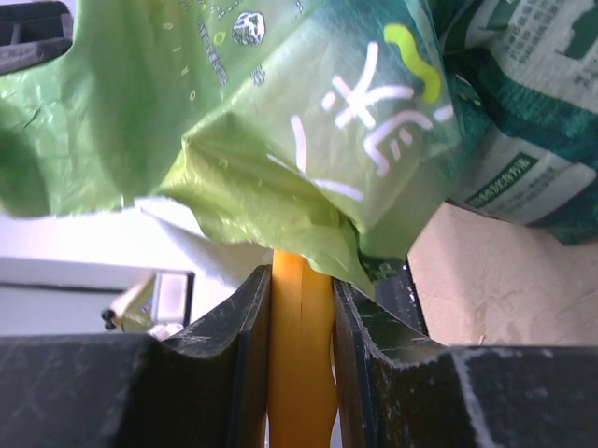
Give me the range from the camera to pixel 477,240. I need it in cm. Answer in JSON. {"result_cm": 21.5}
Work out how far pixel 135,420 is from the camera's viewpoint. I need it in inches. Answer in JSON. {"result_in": 1.4}
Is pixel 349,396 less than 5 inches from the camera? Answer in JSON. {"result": true}
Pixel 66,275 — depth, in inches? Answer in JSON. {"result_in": 89.1}
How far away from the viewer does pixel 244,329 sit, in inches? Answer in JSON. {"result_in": 3.3}
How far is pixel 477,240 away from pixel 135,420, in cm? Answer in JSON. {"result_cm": 21.6}
